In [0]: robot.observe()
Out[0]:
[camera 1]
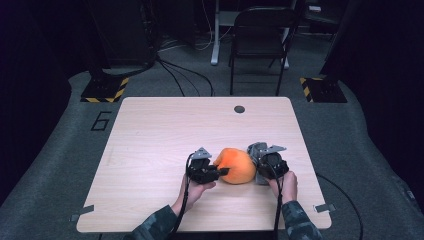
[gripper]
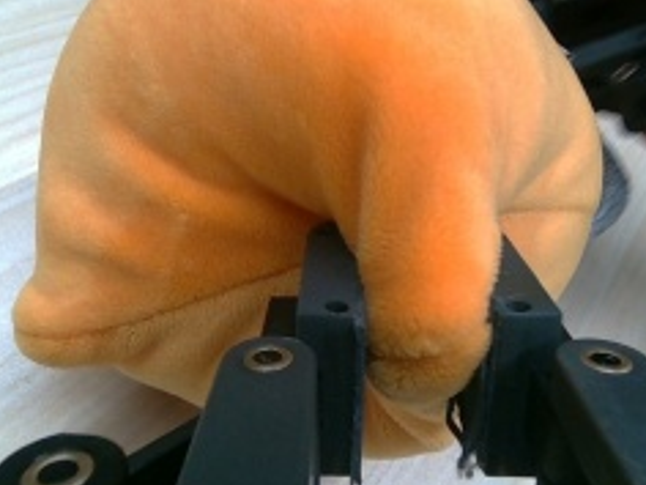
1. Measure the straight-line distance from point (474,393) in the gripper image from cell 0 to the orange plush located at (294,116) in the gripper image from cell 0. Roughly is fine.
45 millimeters.
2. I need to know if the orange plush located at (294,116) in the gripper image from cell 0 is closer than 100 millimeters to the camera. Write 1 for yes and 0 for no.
1
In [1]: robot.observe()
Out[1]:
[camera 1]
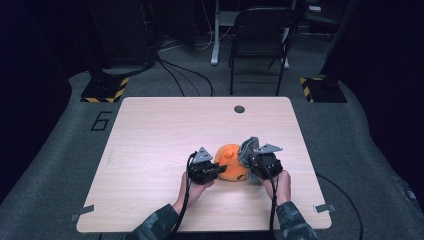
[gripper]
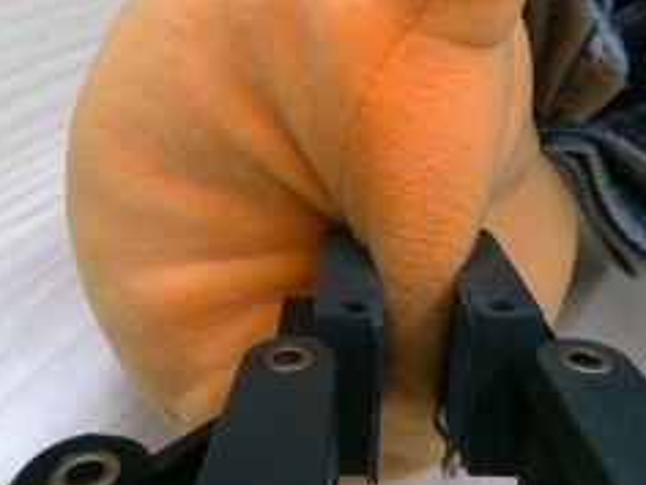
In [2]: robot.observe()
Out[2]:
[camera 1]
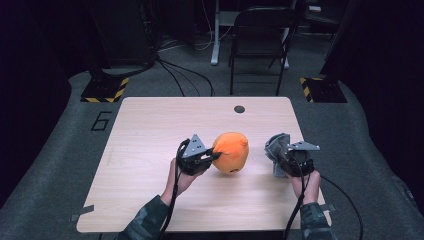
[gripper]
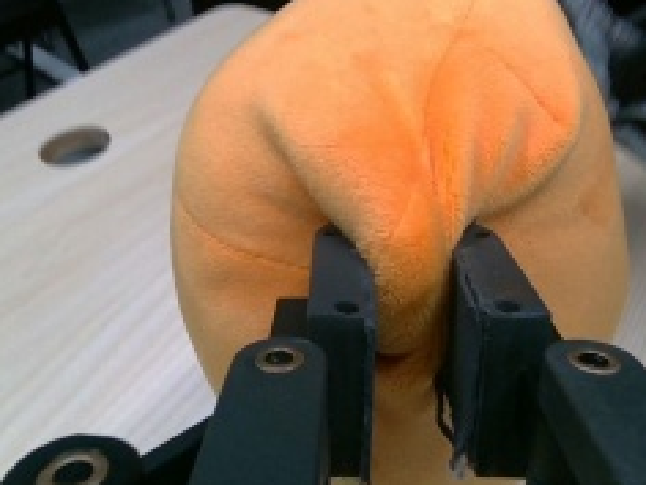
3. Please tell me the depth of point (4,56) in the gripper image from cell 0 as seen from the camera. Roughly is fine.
214 millimeters.
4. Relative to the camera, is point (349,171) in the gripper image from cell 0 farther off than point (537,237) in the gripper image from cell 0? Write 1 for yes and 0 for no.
0
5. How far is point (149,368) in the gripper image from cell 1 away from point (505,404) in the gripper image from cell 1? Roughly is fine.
65 millimeters.
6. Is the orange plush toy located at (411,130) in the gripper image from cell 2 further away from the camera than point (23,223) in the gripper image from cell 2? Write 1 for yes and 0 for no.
0
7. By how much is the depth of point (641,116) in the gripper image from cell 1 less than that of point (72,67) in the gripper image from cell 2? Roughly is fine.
1598 millimeters.
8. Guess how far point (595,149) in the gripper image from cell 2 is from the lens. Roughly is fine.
110 millimeters.
